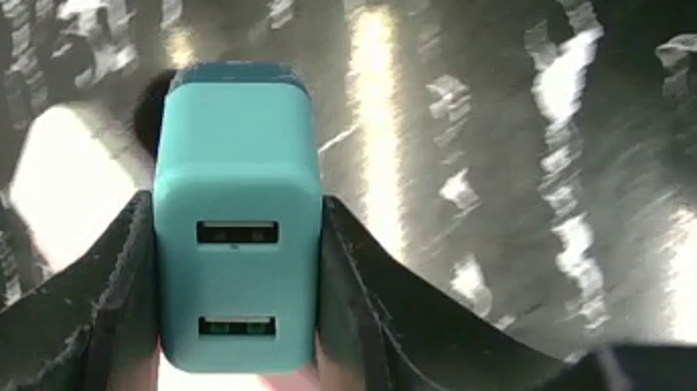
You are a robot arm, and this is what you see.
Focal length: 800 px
If this photo were rotated 180 degrees, which side would the teal plug be on, left or right?
=> right
After a vertical flip of this frame, where would the teal plug appear: left or right?
=> left
